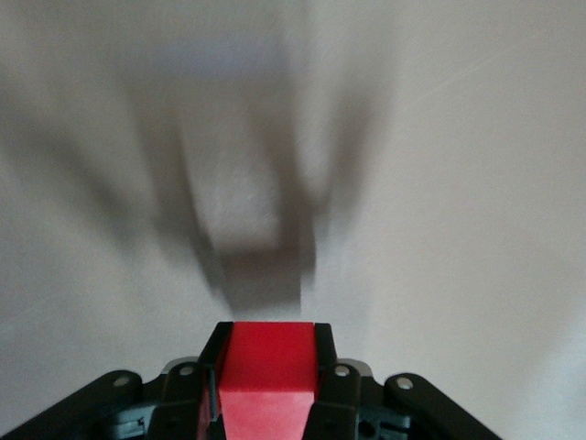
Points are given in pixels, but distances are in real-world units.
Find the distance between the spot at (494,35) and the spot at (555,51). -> 24 millimetres
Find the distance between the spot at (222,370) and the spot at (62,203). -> 89 millimetres
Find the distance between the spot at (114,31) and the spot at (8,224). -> 88 millimetres
